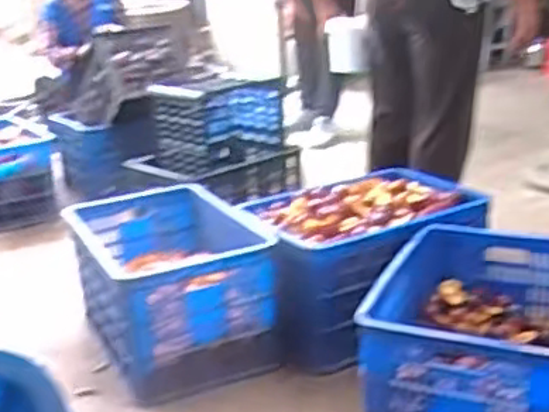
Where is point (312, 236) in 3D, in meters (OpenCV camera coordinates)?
(0.084, 0.068, 1.749)

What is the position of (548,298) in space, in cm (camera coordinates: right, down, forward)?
(58.6, 19.9, 170.3)

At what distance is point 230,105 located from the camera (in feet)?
8.15

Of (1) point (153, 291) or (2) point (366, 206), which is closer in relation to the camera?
(1) point (153, 291)

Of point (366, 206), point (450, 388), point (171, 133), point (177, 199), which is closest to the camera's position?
point (450, 388)

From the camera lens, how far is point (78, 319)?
2236mm

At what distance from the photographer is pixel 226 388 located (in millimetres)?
1710

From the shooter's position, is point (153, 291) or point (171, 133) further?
point (171, 133)

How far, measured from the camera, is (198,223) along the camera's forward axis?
2.12 m

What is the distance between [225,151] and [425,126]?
650mm

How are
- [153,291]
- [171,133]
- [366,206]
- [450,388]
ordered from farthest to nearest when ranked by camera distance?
[171,133] > [366,206] > [153,291] > [450,388]

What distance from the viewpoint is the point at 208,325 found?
1682mm

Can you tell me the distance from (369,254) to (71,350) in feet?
2.93

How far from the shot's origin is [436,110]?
2187mm

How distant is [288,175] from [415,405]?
1.29 metres

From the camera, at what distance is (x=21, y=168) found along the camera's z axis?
9.332ft

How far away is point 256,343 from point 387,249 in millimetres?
352

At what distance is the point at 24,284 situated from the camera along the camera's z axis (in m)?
2.44

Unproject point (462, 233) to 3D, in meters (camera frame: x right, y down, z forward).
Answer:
(0.415, 0.061, 1.756)

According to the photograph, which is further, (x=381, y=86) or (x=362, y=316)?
(x=381, y=86)

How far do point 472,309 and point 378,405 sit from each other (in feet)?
1.32

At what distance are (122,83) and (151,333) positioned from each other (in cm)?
140.8

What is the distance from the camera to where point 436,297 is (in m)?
1.75
